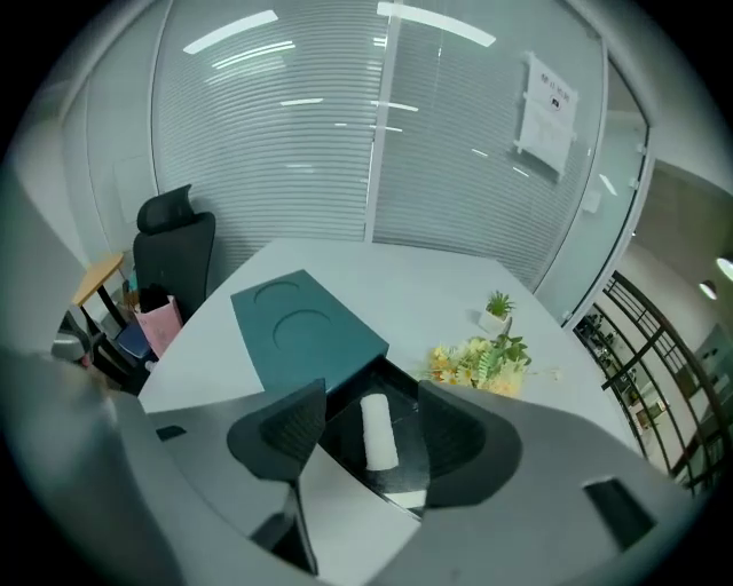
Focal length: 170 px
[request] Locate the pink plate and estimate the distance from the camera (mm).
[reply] Can't see any pink plate.
[request] Point to a small white roll, then give the depth in mm.
[reply] (378, 430), 164 mm
